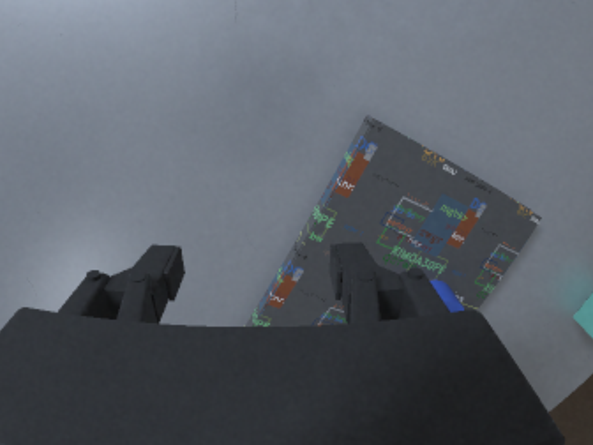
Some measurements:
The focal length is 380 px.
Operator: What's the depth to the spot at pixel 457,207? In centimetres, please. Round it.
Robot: 23
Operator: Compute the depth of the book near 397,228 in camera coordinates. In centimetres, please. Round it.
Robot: 24
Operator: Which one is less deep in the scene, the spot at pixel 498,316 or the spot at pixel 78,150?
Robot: spot at pixel 78,150
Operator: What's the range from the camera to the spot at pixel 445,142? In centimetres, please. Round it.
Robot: 23
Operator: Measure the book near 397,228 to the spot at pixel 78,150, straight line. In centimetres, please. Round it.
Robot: 21
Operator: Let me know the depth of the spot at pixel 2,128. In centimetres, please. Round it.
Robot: 20
